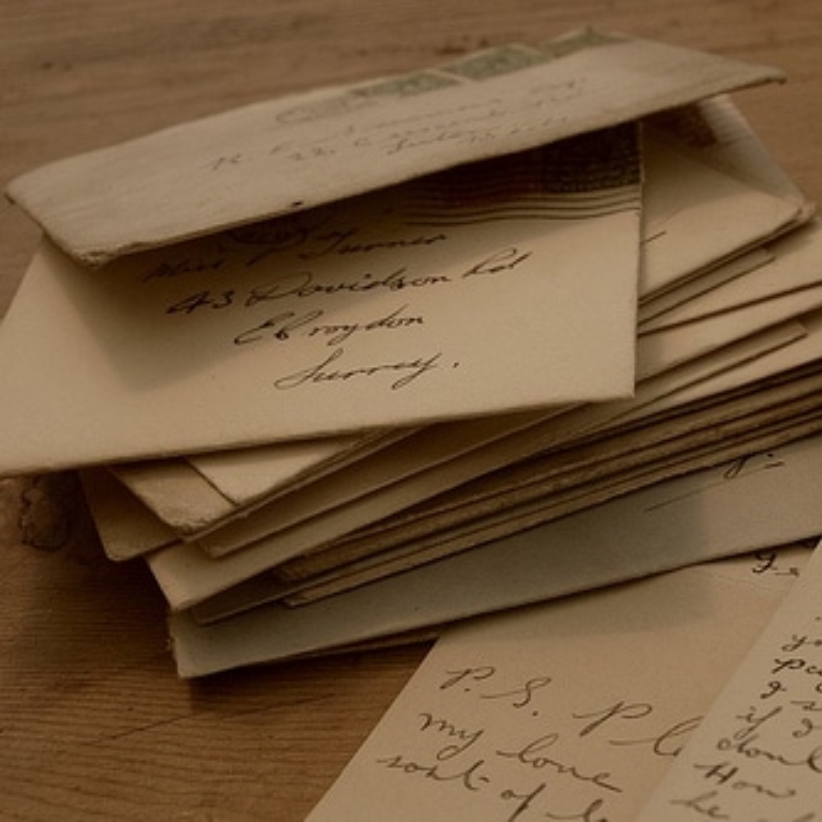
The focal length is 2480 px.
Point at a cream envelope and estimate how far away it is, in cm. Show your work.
Position in the image: (364, 141)
Edges: (16, 201), (778, 75)
Span in the image = √((778 − 16)² + (201 − 75)²) = 772 px
Actual span ≈ 14.5 cm
Distance = focal length × actual span / span in the image = 2480 × 14.5 / 772 = 46.6 cm
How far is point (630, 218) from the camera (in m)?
0.45
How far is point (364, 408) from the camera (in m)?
0.41
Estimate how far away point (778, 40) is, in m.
0.59
